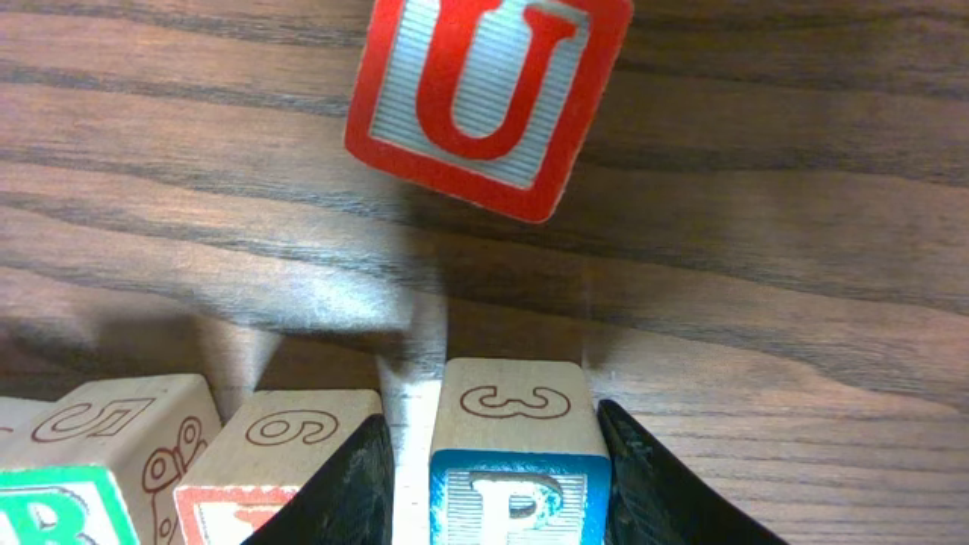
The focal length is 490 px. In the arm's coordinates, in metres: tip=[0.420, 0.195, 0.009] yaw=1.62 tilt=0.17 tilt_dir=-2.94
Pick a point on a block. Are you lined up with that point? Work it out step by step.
Block: pixel (520, 454)
Spot straight below the gripper: (478, 450)
Offset right in the image ≈ 0.007 m
Offset up in the image ≈ 0.011 m
Image right, in the arm's axes = (cos(yaw), sin(yaw)) = (cos(1.62), sin(1.62)) = (-0.049, 0.999)
Image up, in the arm's axes = (-sin(yaw), cos(yaw)) = (-0.999, -0.049)
Move = offset right × image right + offset up × image up = 0.007 × (-0.049, 0.999) + 0.011 × (-0.999, -0.049) = (-0.011, 0.006) m
New position = tip + move = (0.420, 0.195) + (-0.011, 0.006) = (0.409, 0.201) m
Distance to move = √((-0.011)² + 0.006²) = 0.013 m
Lined up (within 0.02 m)? 0.013 < 0.02, so yes
